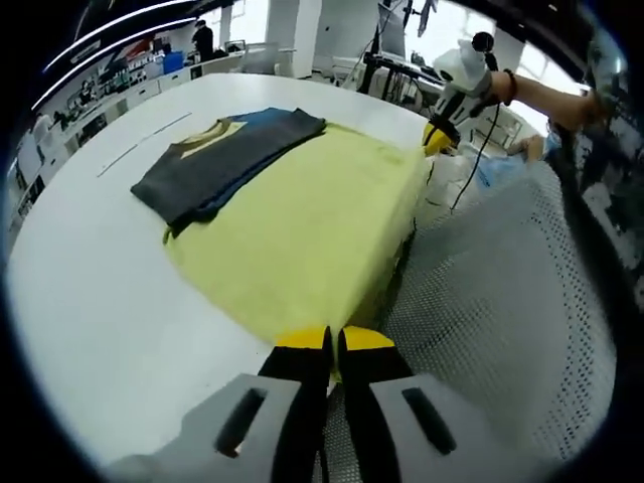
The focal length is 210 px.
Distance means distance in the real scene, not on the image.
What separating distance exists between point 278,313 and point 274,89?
2.143ft

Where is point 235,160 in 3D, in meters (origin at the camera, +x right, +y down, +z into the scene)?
(-0.136, -0.108, 0.265)

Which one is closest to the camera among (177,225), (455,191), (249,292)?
(249,292)

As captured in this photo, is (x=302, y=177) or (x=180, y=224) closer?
(x=180, y=224)

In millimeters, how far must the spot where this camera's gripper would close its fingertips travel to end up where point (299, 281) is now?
51

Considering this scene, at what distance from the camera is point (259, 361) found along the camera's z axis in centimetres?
13.6

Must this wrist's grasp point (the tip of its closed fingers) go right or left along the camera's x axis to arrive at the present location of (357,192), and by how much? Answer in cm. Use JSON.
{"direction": "right", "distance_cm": 3.4}

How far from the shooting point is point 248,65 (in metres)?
1.94

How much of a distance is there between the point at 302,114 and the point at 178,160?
248 millimetres

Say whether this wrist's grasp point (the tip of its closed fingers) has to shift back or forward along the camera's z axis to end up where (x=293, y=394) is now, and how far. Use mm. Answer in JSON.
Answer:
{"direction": "back", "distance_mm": 72}

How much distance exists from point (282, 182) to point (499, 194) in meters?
0.24

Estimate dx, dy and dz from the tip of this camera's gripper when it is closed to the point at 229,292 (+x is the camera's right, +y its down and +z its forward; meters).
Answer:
(-0.083, -0.004, 0.035)

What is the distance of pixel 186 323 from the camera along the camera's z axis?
14.0 cm

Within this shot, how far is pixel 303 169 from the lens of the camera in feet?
0.89

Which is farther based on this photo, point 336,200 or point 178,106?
point 178,106

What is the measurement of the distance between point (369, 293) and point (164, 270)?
19.6cm

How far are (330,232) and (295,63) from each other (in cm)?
445.8

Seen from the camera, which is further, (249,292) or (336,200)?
(336,200)

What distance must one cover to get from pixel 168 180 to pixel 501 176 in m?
1.08

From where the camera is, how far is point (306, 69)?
3.44 m

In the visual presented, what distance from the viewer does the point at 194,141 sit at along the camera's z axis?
29.4 cm

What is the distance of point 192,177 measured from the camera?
0.767 feet

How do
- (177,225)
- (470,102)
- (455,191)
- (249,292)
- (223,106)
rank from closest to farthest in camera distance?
1. (249,292)
2. (177,225)
3. (470,102)
4. (223,106)
5. (455,191)

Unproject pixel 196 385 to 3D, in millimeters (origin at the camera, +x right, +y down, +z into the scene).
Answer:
(-107, 118, 111)

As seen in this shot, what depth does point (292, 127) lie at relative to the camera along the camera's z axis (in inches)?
13.41

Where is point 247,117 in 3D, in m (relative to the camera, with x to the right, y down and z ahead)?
(-0.174, -0.246, 0.360)

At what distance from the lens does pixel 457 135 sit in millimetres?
258
